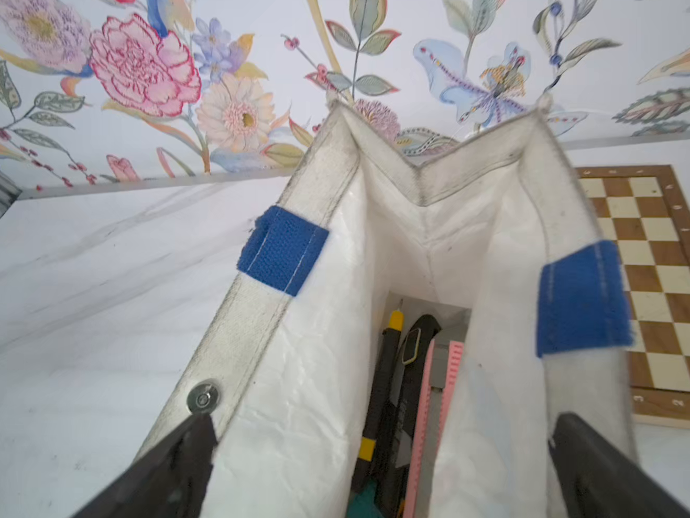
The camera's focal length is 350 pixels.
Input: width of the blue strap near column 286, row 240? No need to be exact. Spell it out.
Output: Thirty-four millimetres.
